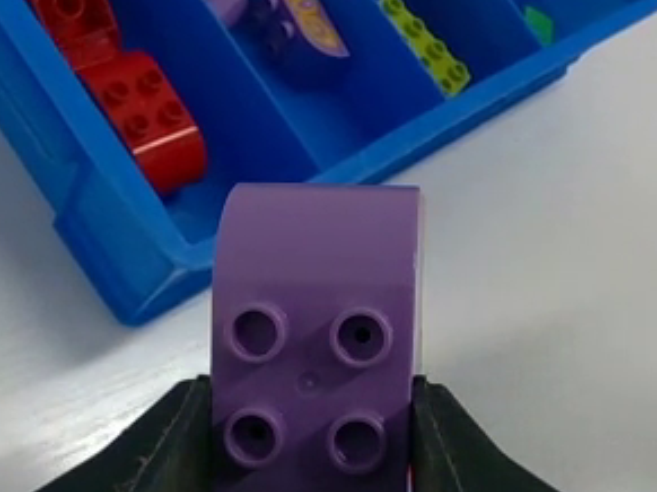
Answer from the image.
Which one's further back, the spot at pixel (310,382) or the spot at pixel (98,423)? -> The spot at pixel (98,423)
Tell me the distance from the viewpoint to the spot at pixel (71,303). A rough figure will do. -> ~0.36 metres
Give me the range from the camera to the spot at pixel (364,262). A rough figure will do. -> ~0.14 metres
If I'm looking through this camera, how far away is the spot at pixel (626,398)? A rough figure will do. -> ~0.47 metres
From this vantage point, how far off is the spot at pixel (66,269)? A rough figure will do. -> ~0.36 metres
What is the distance between the camera and the spot at pixel (118,490)? A rough figure will do. -> ~0.10 metres
Measure how far the spot at pixel (98,423) and the spot at pixel (71,303) are from each other. A rough figure will do. -> ~0.05 metres
Measure how far the spot at pixel (364,262) and the spot at pixel (66,269) are from each other. A rough figure will do. -> ~0.25 metres
